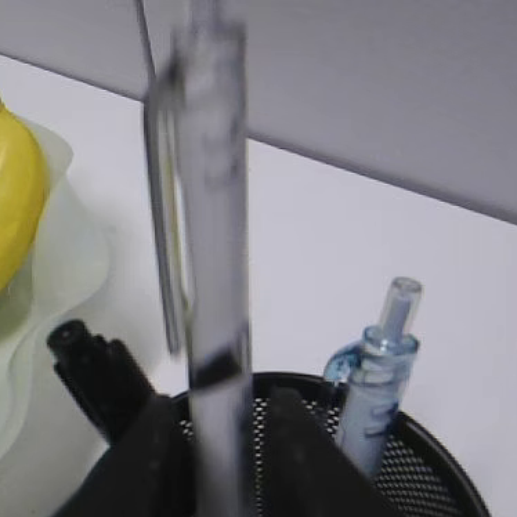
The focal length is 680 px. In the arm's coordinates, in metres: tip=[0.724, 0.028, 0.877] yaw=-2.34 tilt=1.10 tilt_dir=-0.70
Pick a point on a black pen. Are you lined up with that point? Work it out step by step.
Black pen: at (96, 361)
Spot straight below the gripper: (223, 449)
Error right in the picture ≈ -0.022 m
Error up in the picture ≈ 0.016 m
Picture right, in the arm's axes = (cos(yaw), sin(yaw)) = (cos(-2.34), sin(-2.34)) = (-0.696, -0.718)
Picture up, in the arm's axes = (-sin(yaw), cos(yaw)) = (0.718, -0.696)
Move = error right × picture right + error up × picture up = -0.022 × (-0.696, -0.718) + 0.016 × (0.718, -0.696) = (0.027, 0.005) m
Target = tip + move = (0.724, 0.028) + (0.027, 0.005) = (0.751, 0.033) m
Length of the move = √(0.027² + 0.005²) = 0.027 m
Lined up (within 0.02 m)? 0.027 ≥ 0.02, so no
